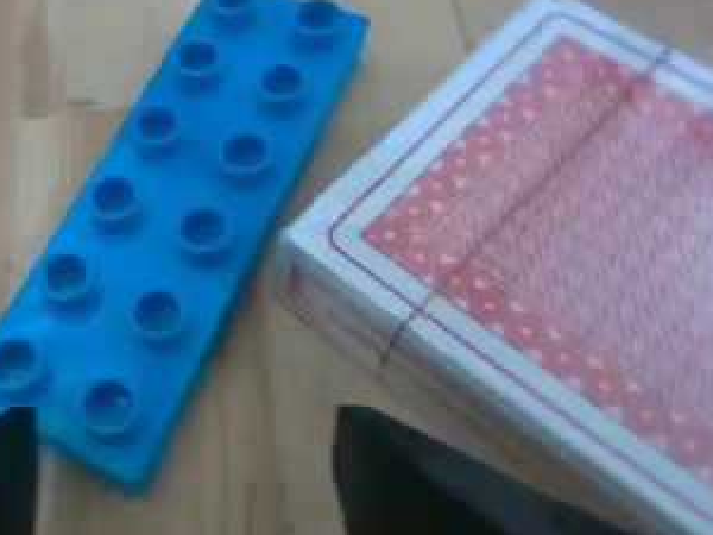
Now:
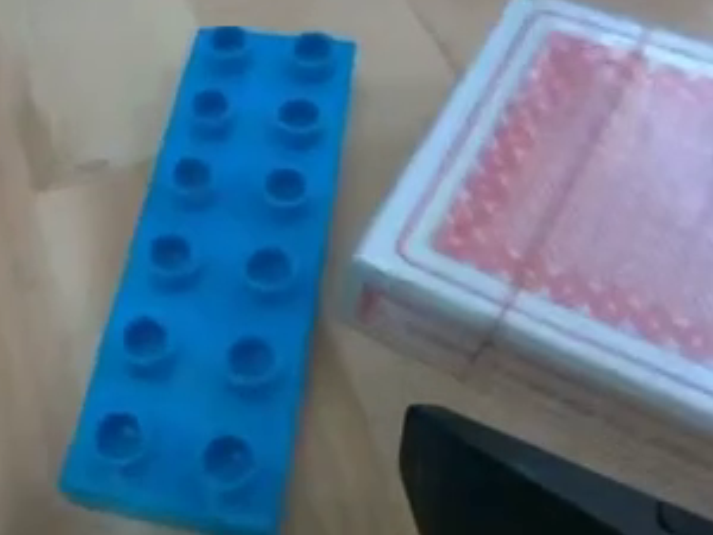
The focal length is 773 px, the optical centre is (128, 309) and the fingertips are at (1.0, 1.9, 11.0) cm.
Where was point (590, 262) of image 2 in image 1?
[520, 282]
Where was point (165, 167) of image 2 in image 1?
[136, 113]
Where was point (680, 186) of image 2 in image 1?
[642, 220]
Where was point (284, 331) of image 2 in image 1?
[199, 292]
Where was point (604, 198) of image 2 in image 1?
[556, 219]
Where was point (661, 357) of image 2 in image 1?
[561, 394]
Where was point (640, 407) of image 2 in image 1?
[525, 439]
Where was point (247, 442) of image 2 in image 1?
[131, 390]
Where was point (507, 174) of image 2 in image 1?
[464, 178]
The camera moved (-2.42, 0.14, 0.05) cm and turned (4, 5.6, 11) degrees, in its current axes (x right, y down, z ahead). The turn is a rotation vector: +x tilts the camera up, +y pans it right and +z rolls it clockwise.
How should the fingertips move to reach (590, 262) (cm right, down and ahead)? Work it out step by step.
Same point in image 1: (520, 282)
Lens distortion: small
With the camera's turn undone = (520, 282) rotated by (-4, -5.6, -11) degrees = (422, 272)
Shift in x = 422 − 590 = -168 px
Pixels from centre = 422 − 128 = 294 px
Depth = (focal length × move right − pixels from centre × move ahead) ÷ shift = (773 × (-2.42) − 294 × 0.05) ÷ (-168) = (-1870.66 − 14.7) ÷ (-168) = -1885.36 ÷ (-168) = 11.2 cm
Right of the camera = (x − centre x) × depth ÷ focal length = (590 − 128) × 11.2 ÷ 773 = 6.7 cm
Down from the camera = (y − centre y) × depth ÷ focal length = (262 − 309) × 11.2 ÷ 773 = -0.7 cm
Offset = (right, down, depth) − fingertips = (6.7, -0.7, 11.2) − (1.0, 1.9, 11.0) = (5.7, -2.6, 0.2) cm
If I closed now, would that point be between the fingertips? no
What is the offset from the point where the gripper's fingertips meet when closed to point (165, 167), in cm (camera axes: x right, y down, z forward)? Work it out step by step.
Same point in image 1: (136, 113)
Lens distortion: small
With the camera's turn undone = (136, 113) rotated by (-4, -5.6, -11) degrees = (29, 177)
Shift in x = 29 − 165 = -136 px
Pixels from centre = 29 − 128 = -99 px
Depth = (focal length × move right − pixels from centre × move ahead) ÷ shift = (773 × (-2.42) − (-99) × 0.05) ÷ (-136) = (-1870.66 − (-4.95)) ÷ (-136) = -1865.71 ÷ (-136) = 13.7 cm
Right of the camera = (x − centre x) × depth ÷ focal length = (165 − 128) × 13.7 ÷ 773 = 0.7 cm
Down from the camera = (y − centre y) × depth ÷ focal length = (167 − 309) × 13.7 ÷ 773 = -2.5 cm
Offset = (right, down, depth) − fingertips = (0.7, -2.5, 13.7) − (1.0, 1.9, 11.0) = (-0.3, -4.4, 2.7) cm
If I closed now, would that point be between the fingertips? no
